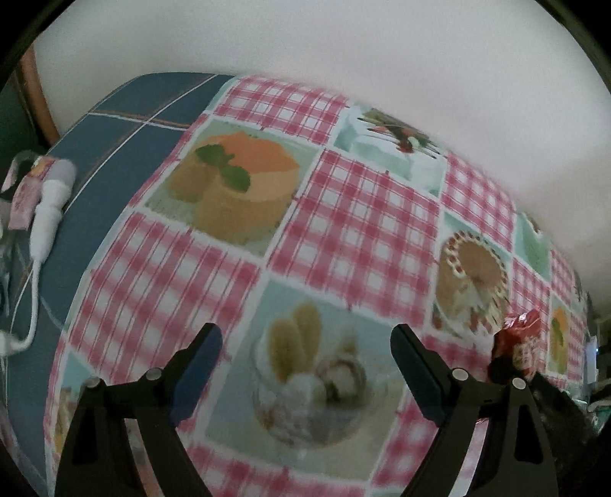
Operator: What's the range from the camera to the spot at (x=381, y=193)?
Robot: 0.187 m
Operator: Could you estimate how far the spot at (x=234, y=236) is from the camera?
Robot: 0.157 m
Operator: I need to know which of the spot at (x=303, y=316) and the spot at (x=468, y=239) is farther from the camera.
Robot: The spot at (x=468, y=239)
